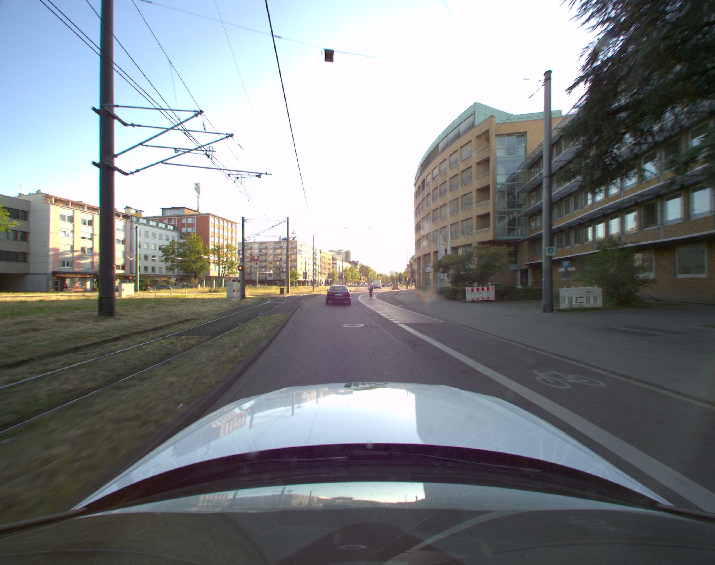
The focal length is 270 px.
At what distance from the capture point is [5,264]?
48.2 meters

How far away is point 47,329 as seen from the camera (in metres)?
6.48

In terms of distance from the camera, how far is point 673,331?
23.4 feet

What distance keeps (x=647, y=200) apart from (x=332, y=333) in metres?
22.3

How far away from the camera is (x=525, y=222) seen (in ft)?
117

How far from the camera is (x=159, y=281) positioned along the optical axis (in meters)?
62.5

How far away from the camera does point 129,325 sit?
7.97 m

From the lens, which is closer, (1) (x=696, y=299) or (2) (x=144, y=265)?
(1) (x=696, y=299)

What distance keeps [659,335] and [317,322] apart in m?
9.80

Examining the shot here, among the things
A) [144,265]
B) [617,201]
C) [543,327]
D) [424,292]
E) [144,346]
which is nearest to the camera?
[144,346]

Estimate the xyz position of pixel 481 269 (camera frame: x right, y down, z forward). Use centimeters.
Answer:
(927, -90, 2079)

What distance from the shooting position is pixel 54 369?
4737mm

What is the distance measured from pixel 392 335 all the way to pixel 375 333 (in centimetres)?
63

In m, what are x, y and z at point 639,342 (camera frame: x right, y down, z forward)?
(6.37, 1.41, 6.17)

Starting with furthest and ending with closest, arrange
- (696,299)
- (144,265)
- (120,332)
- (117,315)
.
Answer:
(144,265)
(696,299)
(117,315)
(120,332)

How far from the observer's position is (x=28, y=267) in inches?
2012

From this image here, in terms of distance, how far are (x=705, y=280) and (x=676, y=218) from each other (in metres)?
3.81

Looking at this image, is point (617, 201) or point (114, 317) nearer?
point (114, 317)

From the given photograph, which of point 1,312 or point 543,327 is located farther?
point 1,312

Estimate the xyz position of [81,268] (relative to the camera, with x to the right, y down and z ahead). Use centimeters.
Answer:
(-5767, -262, 5492)

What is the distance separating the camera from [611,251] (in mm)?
13243

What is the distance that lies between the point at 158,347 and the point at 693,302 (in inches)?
924

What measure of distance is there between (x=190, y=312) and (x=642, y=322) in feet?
55.3
